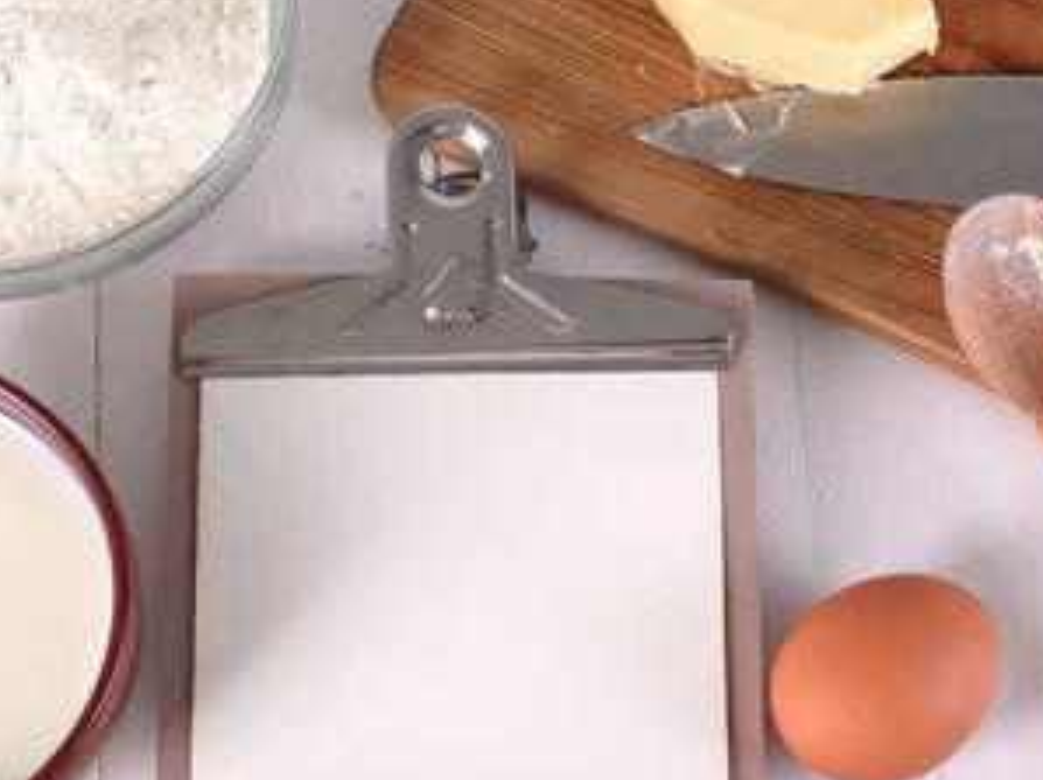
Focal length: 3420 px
depth of pixel [537, 578]
Tell me briefly.
Estimated at 0.870 metres.
The metal clip on clipboard: less than 1.3 metres from camera? True or false?
true
I need the actual distance from the blank white paper at pixel [460, 729] to pixel [29, 166], not the on-screen one. Answer in a sentence.
I'd say 0.180 metres.
What is the depth value of the blank white paper? Tell me briefly.
Roughly 0.860 metres from the viewpoint.
Depth reading at pixel [299, 222]? Tell me briefly.
About 0.911 metres.
